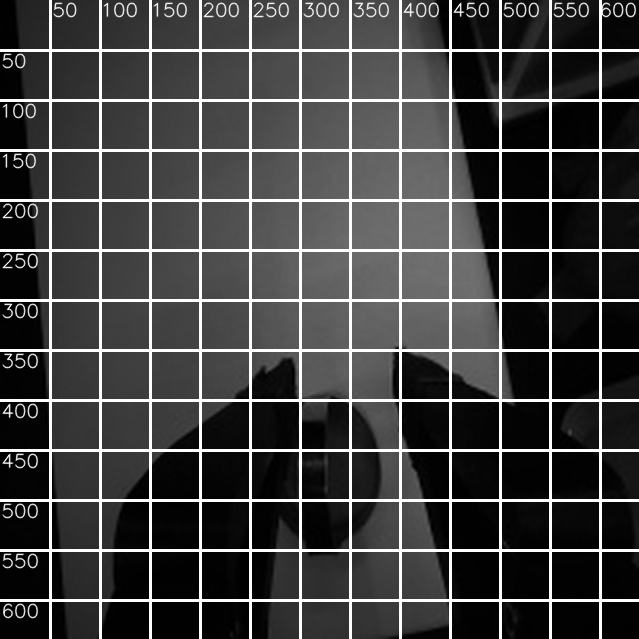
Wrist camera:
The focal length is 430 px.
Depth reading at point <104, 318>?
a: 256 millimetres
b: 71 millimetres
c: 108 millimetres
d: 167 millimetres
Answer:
a
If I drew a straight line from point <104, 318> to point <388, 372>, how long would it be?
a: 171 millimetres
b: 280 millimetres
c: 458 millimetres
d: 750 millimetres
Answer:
a
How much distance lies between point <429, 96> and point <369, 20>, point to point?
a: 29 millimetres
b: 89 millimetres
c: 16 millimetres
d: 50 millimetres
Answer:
d
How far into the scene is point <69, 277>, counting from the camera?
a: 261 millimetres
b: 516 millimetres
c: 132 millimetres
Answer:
a
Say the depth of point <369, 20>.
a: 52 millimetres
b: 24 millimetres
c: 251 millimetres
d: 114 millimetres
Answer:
c
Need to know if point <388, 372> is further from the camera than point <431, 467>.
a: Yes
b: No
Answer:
a
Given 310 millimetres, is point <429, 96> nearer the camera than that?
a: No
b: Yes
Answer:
b
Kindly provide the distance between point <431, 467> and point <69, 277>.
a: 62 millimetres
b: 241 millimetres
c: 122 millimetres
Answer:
b
